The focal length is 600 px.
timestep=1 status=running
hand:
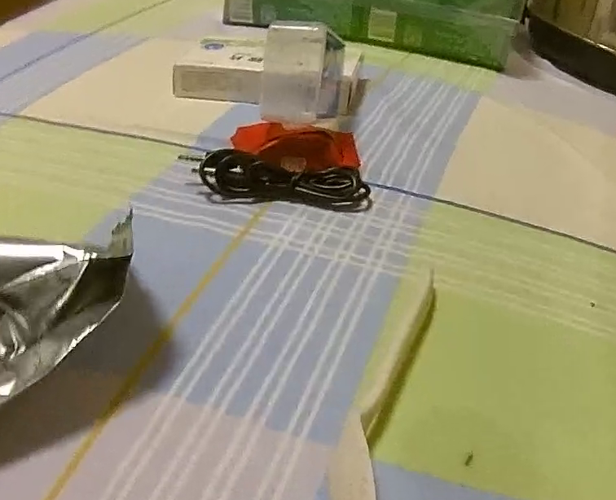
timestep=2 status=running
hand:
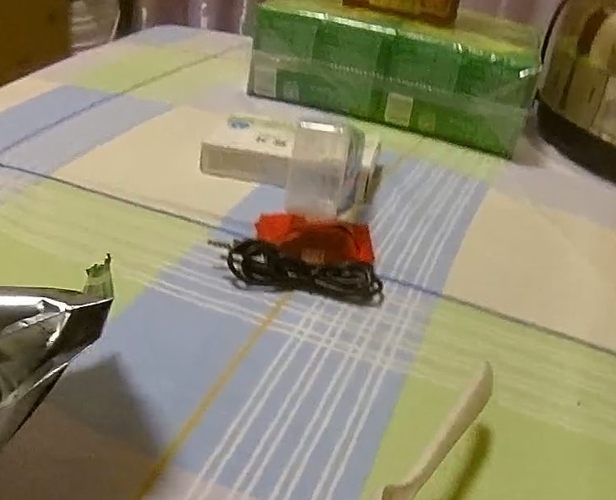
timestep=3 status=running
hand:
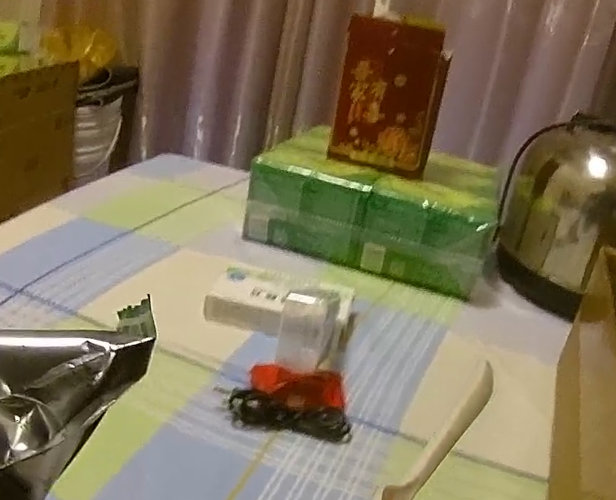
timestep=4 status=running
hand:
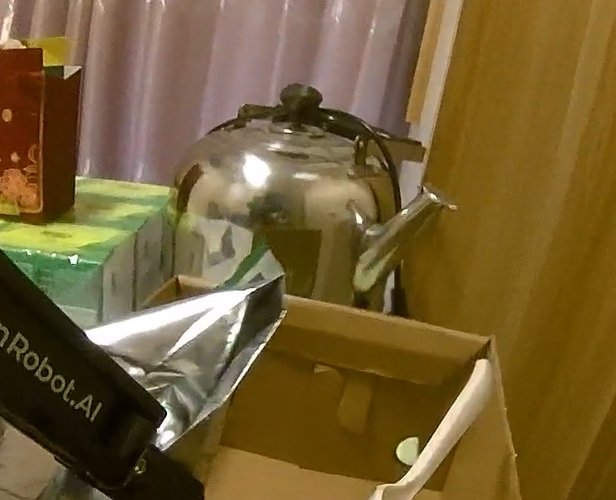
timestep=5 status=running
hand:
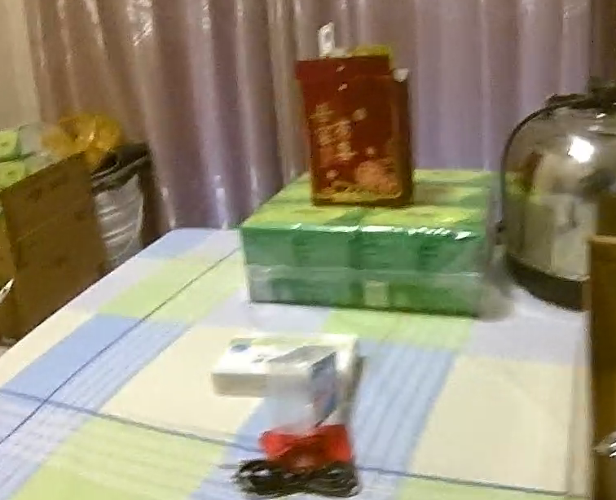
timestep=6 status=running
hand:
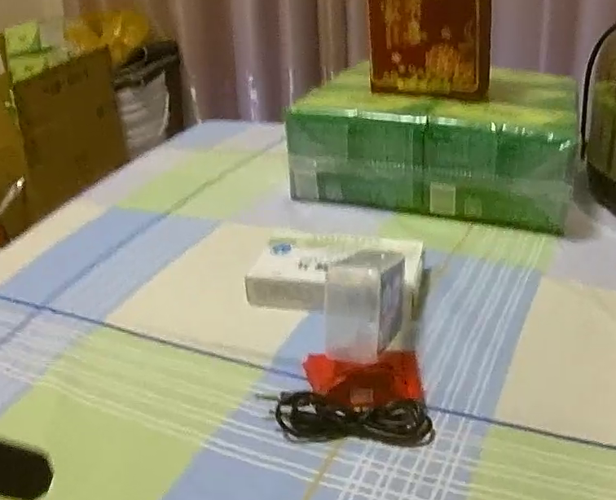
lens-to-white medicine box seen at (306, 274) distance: 43 centimeters.
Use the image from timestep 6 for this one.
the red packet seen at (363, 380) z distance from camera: 34 centimeters.
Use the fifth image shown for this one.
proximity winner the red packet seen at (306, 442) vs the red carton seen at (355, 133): The red packet.
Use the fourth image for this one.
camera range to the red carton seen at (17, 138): 52 centimeters.
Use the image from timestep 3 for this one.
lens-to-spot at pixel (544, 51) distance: 142 centimeters.
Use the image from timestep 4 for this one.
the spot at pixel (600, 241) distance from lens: 62 centimeters.
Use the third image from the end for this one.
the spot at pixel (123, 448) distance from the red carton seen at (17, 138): 49 centimeters.
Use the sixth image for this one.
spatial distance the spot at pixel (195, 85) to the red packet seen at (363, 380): 154 centimeters.
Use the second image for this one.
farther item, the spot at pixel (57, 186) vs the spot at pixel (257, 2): The spot at pixel (257, 2).
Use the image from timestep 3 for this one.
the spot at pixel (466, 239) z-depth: 60 centimeters.
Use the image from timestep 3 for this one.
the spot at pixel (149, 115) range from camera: 179 centimeters.
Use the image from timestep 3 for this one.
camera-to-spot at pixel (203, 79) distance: 171 centimeters.
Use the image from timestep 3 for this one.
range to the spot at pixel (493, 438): 42 centimeters.
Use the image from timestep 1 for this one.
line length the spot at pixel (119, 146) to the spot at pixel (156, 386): 19 centimeters.
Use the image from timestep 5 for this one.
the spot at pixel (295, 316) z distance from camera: 65 centimeters.
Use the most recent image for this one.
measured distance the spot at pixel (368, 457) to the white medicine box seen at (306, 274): 15 centimeters.
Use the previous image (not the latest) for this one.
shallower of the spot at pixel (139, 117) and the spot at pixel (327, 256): The spot at pixel (327, 256).
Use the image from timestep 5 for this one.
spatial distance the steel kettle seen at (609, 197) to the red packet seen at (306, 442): 40 centimeters.
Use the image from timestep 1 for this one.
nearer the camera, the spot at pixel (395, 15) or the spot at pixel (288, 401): The spot at pixel (288, 401).
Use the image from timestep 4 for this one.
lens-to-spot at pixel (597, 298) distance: 64 centimeters.
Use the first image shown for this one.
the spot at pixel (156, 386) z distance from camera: 20 centimeters.
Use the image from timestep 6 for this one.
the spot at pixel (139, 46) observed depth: 156 centimeters.
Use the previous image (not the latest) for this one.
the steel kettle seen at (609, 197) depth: 58 centimeters.
